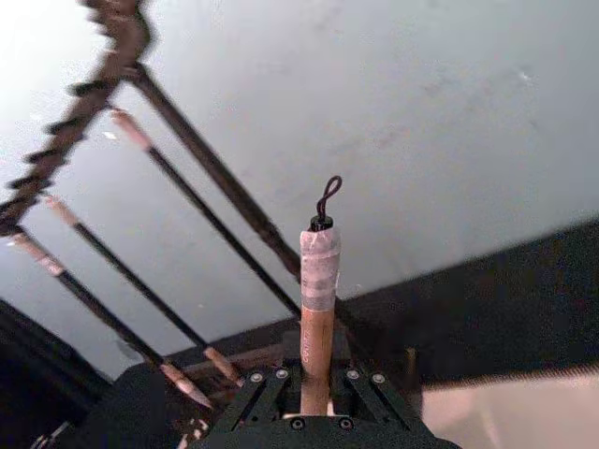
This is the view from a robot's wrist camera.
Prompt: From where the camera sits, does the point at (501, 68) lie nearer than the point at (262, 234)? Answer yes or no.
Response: No.

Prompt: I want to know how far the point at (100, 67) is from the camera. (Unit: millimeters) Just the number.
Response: 207

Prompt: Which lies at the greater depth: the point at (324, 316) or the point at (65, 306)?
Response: point at (65, 306)

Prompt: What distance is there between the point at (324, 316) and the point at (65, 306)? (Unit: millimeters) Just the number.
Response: 871

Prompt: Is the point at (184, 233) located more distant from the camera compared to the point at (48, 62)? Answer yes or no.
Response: Yes.

